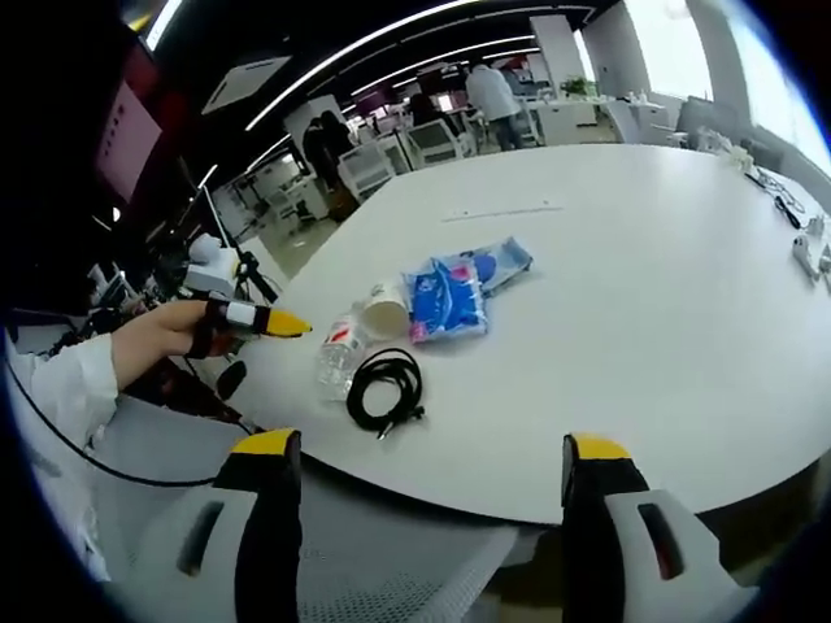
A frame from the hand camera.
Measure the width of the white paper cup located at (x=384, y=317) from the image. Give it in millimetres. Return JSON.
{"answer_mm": 69}
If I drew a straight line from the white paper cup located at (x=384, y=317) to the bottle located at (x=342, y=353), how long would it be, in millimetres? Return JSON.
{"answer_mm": 81}
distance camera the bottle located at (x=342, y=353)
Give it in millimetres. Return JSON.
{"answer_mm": 373}
